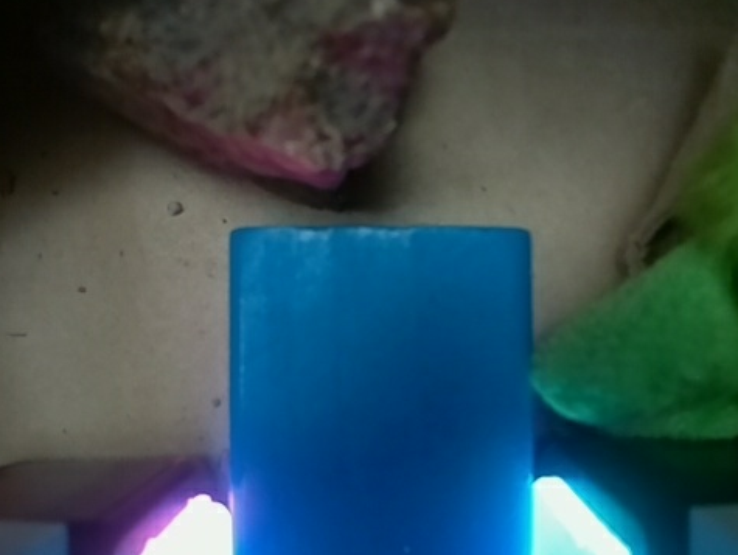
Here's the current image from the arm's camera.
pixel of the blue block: 379,443
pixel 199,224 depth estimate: 2.6 in
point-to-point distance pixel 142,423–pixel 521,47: 2.7 in
